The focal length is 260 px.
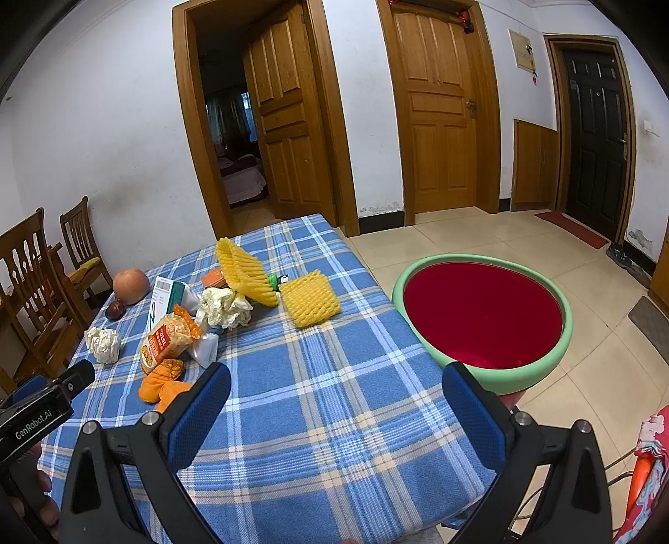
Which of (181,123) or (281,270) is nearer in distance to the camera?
(281,270)

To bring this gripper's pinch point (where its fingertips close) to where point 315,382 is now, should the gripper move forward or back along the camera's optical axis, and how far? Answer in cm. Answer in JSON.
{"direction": "forward", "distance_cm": 8.2}

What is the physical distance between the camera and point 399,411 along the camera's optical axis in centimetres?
17.8

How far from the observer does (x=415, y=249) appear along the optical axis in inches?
60.68

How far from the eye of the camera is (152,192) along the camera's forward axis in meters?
1.30

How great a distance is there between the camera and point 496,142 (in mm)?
1555

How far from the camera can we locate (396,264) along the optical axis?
143.0 centimetres

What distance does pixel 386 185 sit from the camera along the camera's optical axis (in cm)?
164.8

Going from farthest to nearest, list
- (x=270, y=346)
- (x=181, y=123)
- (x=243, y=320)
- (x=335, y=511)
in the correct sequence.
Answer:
(x=181, y=123), (x=243, y=320), (x=270, y=346), (x=335, y=511)

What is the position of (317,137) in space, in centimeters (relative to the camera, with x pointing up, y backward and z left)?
(110.0, -160.3, 13.0)

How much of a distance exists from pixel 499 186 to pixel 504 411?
7.867 feet

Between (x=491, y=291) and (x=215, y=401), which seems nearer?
(x=215, y=401)

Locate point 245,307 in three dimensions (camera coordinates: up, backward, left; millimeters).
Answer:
(-18, -258, 94)

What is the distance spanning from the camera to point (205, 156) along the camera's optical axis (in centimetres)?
128.8

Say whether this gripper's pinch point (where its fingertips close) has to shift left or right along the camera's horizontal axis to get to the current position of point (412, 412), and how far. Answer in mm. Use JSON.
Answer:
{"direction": "right", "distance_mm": 58}

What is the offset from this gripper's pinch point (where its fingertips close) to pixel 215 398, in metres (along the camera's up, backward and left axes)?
(-0.009, 0.036, 0.051)

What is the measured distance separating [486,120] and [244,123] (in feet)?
10.90

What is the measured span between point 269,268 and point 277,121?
76.76 inches

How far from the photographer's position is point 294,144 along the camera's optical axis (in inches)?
69.78

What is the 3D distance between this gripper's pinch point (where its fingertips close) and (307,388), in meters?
0.10

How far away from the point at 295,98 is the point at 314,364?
6.484 ft

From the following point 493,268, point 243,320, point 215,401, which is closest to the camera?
point 215,401

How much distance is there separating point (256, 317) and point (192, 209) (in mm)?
1546

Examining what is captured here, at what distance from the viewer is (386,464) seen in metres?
0.14

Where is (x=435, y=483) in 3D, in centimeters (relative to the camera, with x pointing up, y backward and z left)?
(-12.8, -12.5, -6.7)

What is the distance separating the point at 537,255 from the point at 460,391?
69.90 inches

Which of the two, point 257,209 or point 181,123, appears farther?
point 257,209
